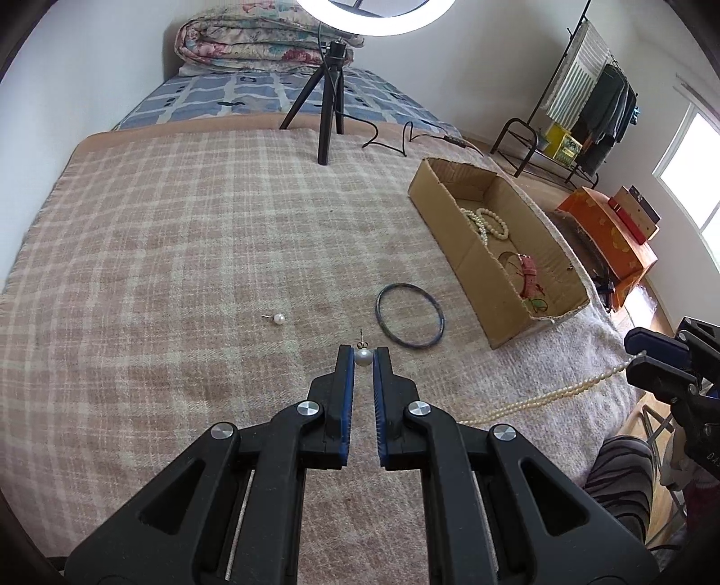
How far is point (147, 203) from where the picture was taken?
The depth is 24.9 cm.
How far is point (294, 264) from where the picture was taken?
The depth is 25.8 cm.
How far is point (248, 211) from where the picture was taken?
The depth is 28.4 cm.
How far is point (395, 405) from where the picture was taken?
The depth is 8.3 cm.
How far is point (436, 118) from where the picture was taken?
The depth is 83.4 cm.
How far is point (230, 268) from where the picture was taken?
The depth is 23.4 cm.
